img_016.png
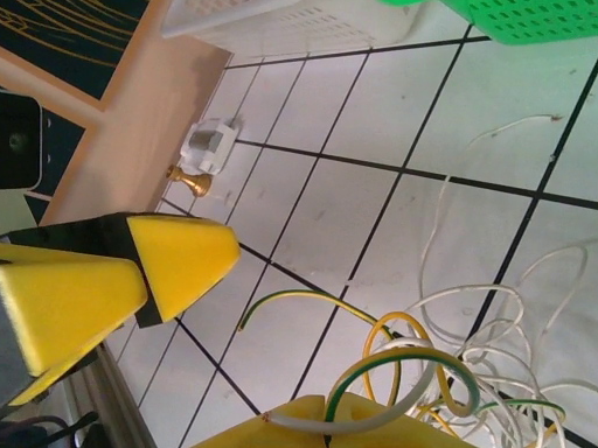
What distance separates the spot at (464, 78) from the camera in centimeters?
That's 30.6 centimeters.
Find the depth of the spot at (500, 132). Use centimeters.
Looks like 26.8 centimeters.
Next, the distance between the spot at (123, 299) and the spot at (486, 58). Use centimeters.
It's about 26.6 centimeters.
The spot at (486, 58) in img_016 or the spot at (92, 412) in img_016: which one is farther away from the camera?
The spot at (92, 412) in img_016 is further.
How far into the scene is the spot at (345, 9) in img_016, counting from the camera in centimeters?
Roughly 32.5 centimeters.
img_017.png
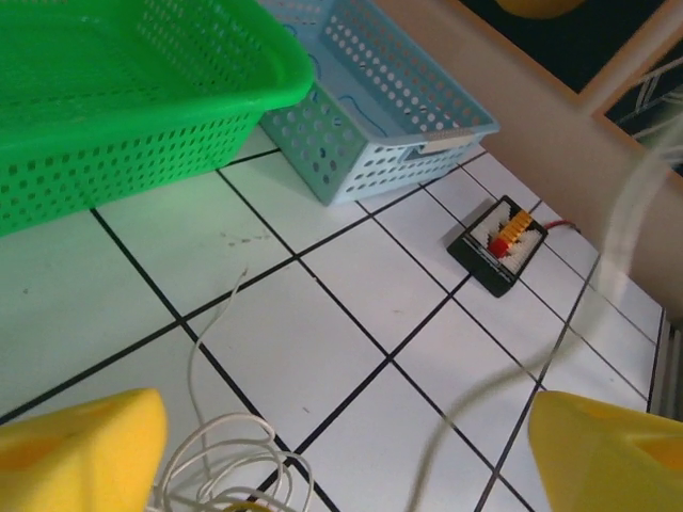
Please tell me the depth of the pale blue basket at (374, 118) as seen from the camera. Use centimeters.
That's 49.5 centimeters.
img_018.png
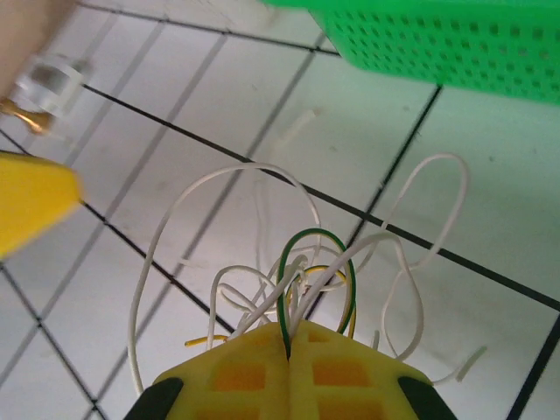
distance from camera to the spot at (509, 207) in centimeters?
The camera is 17.1 centimeters from the spot at (509, 207).
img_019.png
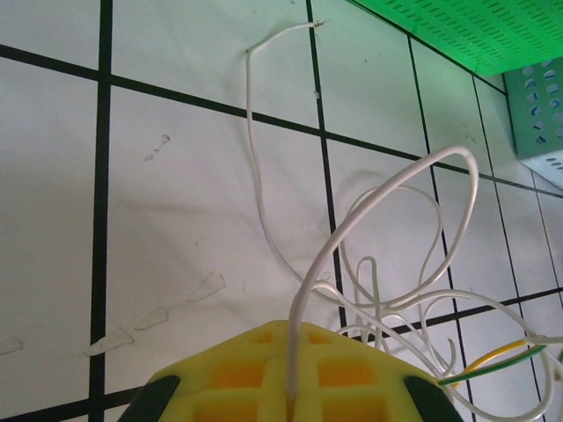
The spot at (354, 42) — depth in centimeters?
About 20.8 centimeters.
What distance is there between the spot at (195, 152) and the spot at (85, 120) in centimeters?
About 3.7 centimeters, straight-line.
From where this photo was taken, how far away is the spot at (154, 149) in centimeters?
Somewhere near 12.0 centimeters.
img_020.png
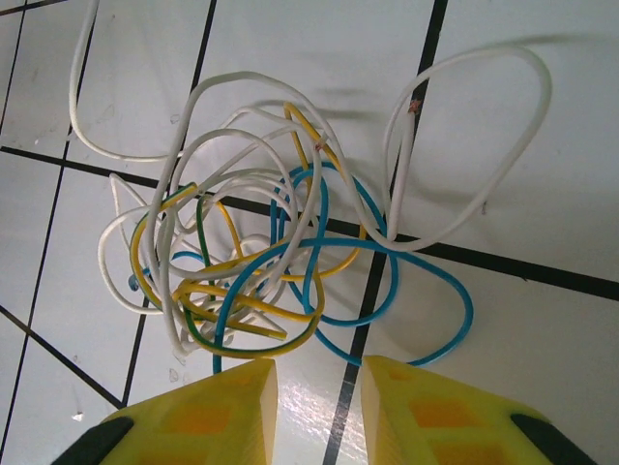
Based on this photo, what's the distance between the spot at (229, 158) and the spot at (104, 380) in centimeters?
Straight line: 12.1 centimeters.
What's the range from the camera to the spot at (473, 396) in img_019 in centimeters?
I'd say 20.8 centimeters.
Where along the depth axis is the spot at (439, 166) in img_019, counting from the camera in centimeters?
It's about 23.9 centimeters away.
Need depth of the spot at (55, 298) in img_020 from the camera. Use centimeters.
The spot at (55, 298) in img_020 sits about 20.9 centimeters away.
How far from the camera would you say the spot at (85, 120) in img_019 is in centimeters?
10.9 centimeters, roughly.
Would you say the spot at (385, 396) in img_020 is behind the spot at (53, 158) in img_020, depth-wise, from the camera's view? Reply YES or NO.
NO
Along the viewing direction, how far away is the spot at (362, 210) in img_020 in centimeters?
Estimated at 11.0 centimeters.
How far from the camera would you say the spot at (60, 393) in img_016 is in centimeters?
That's 63.8 centimeters.
